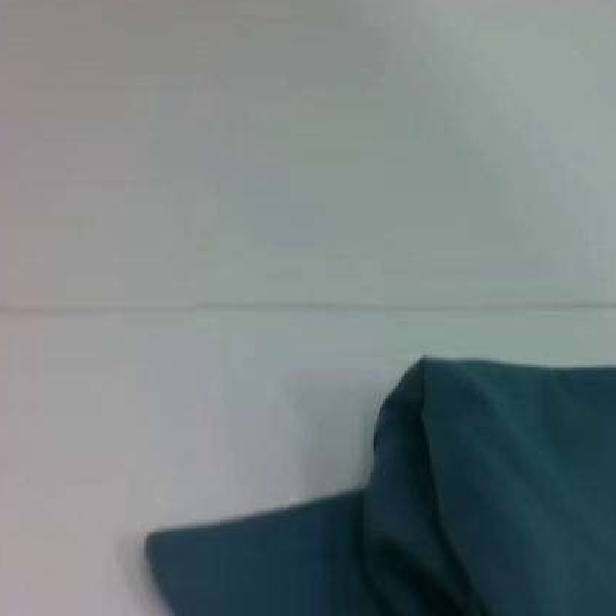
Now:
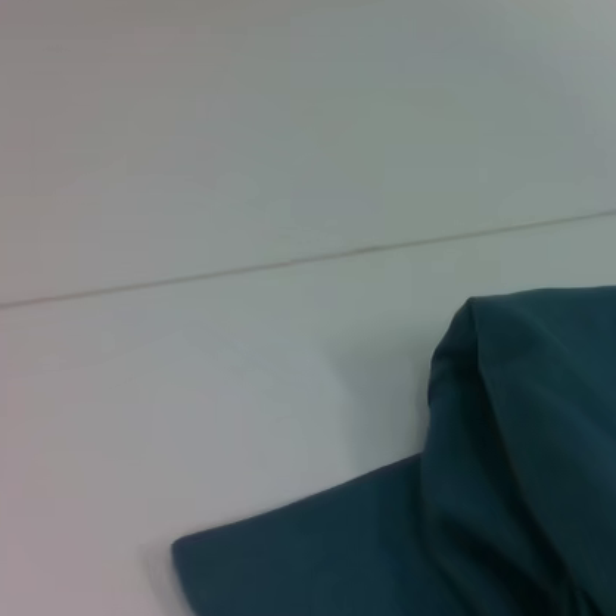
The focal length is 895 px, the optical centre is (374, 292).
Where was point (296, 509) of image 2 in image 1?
[255, 521]
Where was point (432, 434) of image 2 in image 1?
[377, 471]
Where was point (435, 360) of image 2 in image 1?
[384, 408]
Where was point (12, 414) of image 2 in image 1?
[7, 409]
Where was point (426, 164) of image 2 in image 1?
[385, 238]
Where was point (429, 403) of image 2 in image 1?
[376, 445]
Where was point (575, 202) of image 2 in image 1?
[510, 290]
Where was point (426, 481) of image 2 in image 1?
[369, 510]
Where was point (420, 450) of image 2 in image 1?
[365, 485]
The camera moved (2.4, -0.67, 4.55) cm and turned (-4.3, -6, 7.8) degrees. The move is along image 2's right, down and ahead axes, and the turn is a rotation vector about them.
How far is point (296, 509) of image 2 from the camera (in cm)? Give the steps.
Match in image 1: (255, 521)
Lens distortion: small
With the camera's turn undone = (255, 521) rotated by (4.3, 6, -7.8) degrees = (377, 457)
Parallax in x = 377 - 296 = 81 px
Pixels from centre = 377 - 374 = 3 px
Depth = (focal length * move right - pixels from centre * move ahead) / parallax = (895 * 2.4 - 3 * 4.55) / 81 = (2148 - 13.65) / 81 = 2134.35 / 81 = 26.3 cm
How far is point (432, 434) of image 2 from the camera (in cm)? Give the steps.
Match in image 1: (377, 471)
Lens distortion: small
With the camera's turn undone = (377, 471) rotated by (4.3, 6, -7.8) degrees = (490, 395)
Parallax in x = 490 - 432 = 58 px
Pixels from centre = 490 - 374 = 116 px
Depth = (focal length * move right - pixels from centre * move ahead) / parallax = (895 * 2.4 - 116 * 4.55) / 58 = (2148 - 527.8) / 58 = 1620.2 / 58 = 27.9 cm
